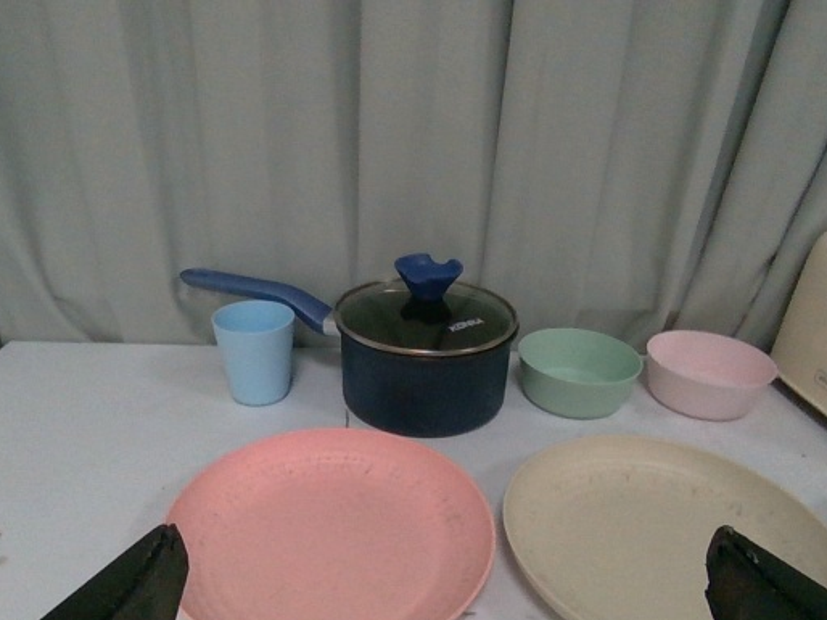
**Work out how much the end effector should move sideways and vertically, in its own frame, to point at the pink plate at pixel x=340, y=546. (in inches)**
Left: 1.3 in / down: 9.9 in.

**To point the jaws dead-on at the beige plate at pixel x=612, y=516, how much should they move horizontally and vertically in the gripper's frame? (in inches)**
Right: 6.8 in / down: 10.0 in.

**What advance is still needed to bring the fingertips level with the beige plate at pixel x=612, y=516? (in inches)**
11.7 in.

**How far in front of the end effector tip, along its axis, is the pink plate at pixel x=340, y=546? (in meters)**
0.264 m.

